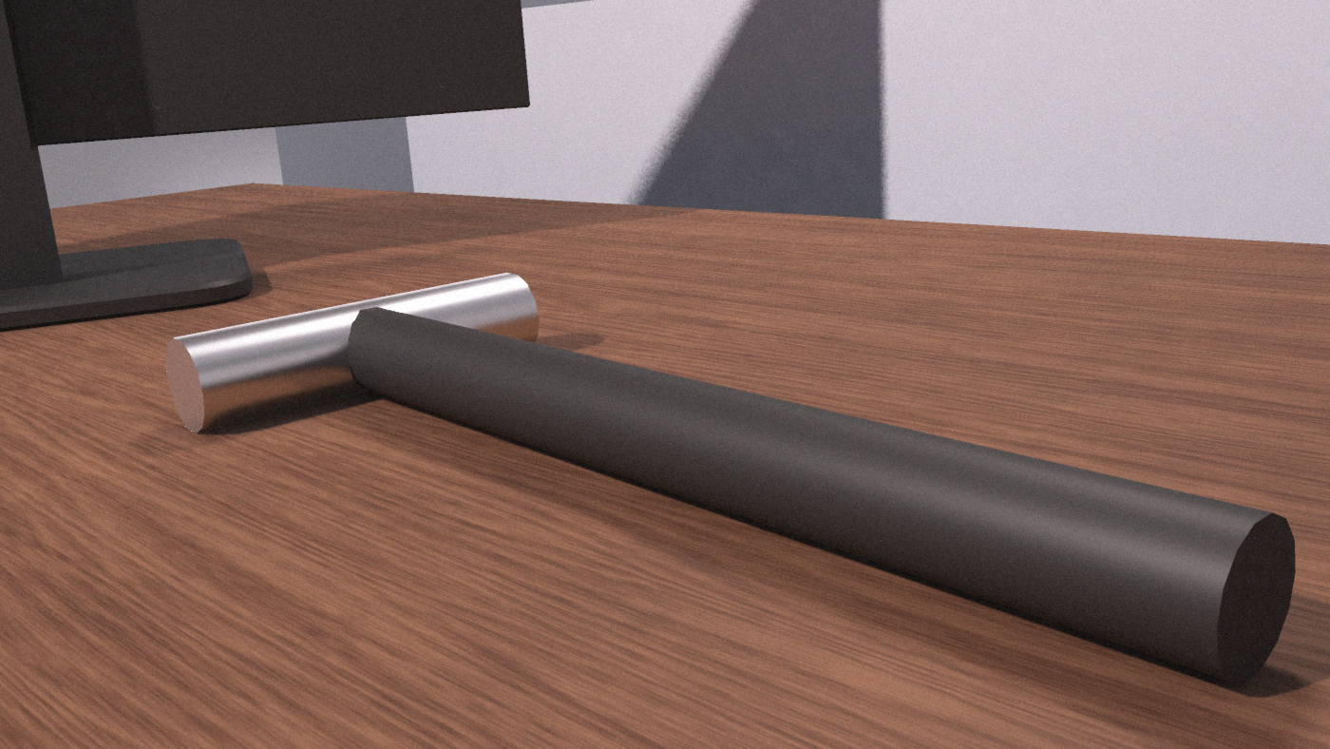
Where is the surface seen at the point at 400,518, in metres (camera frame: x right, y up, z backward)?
(-0.057, -0.031, -0.263)

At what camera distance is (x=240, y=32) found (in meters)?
0.580

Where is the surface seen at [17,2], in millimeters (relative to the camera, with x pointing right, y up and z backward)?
(-290, 166, -545)

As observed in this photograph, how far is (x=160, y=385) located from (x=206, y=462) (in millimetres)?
97

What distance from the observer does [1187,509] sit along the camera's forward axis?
17.4 centimetres

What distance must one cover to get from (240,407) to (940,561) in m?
0.212

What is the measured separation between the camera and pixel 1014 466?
0.643 ft

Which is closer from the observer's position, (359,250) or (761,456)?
(761,456)

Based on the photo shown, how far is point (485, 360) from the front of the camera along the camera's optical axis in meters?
0.302

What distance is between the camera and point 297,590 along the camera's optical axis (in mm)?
229

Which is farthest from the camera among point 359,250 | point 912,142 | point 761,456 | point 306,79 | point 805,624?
point 912,142

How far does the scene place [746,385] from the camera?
0.348 meters

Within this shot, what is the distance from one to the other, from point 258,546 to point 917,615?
13.6cm

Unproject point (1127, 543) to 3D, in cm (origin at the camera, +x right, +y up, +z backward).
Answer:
(6.7, -2.4, -17.6)

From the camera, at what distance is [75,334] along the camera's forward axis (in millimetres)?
486

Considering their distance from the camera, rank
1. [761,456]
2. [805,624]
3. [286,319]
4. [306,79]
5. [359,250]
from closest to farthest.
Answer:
[805,624], [761,456], [286,319], [306,79], [359,250]

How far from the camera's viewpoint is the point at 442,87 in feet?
2.031

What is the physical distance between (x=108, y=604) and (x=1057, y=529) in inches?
6.72

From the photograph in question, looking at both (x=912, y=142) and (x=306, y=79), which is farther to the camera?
(x=912, y=142)

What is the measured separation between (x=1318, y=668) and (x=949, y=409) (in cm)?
14.1

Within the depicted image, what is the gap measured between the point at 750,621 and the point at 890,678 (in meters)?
0.029

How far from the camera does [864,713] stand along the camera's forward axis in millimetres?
175
